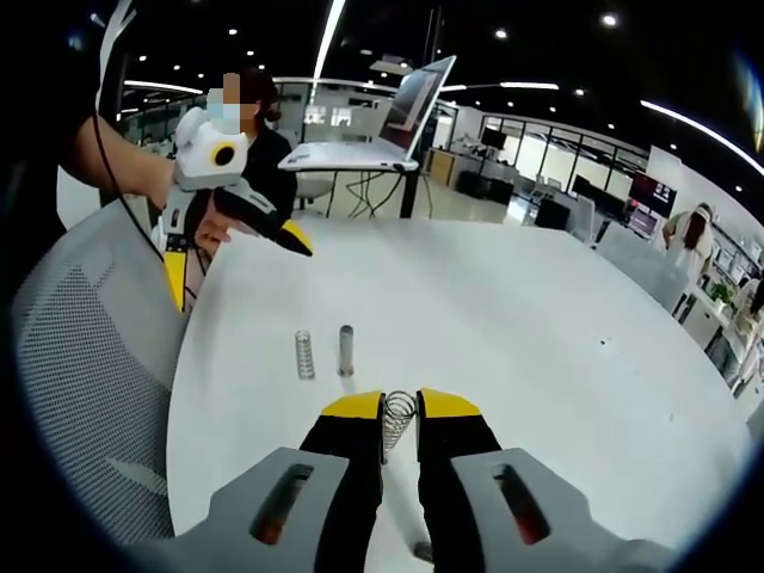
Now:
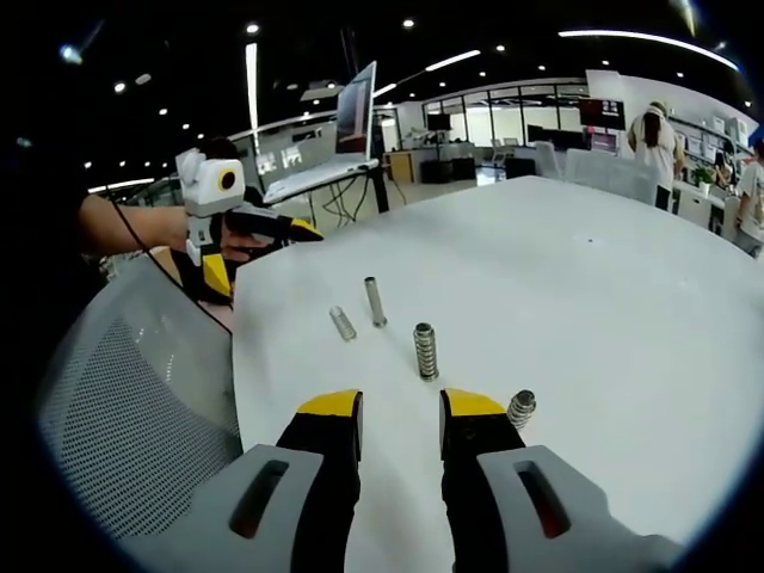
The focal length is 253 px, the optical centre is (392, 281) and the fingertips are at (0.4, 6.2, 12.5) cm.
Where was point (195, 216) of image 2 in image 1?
[178, 186]
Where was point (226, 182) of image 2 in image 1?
[221, 157]
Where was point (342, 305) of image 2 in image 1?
[311, 331]
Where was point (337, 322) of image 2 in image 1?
[299, 349]
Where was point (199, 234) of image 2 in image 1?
[174, 214]
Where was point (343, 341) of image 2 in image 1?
[298, 377]
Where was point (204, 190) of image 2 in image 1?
[194, 161]
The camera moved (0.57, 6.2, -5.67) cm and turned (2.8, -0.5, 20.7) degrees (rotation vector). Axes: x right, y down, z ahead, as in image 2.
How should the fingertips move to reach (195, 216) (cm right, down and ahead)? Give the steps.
In image 1: (178, 186)
Lens distortion: too large to triangulate
Estimated depth ≈ 20.6 cm
Right of the camera ≈ -21.4 cm
Down from the camera ≈ -7.1 cm
Offset = (right, down, depth) - fingertips = (-21.4, -7.1, 20.6) - (0.4, 6.2, 12.5) = (-21.8, -13.3, 8.1) cm
If I closed now, would that point be between the fingertips? no
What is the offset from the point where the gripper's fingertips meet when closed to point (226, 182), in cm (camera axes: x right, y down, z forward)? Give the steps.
In image 1: (221, 157)
Lens distortion: too large to triangulate
Estimated depth ≈ 20.3 cm
Right of the camera ≈ -17.0 cm
Down from the camera ≈ -10.2 cm
Offset = (right, down, depth) - fingertips = (-17.0, -10.2, 20.3) - (0.4, 6.2, 12.5) = (-17.4, -16.4, 7.8) cm
If I closed now, would that point be between the fingertips? no
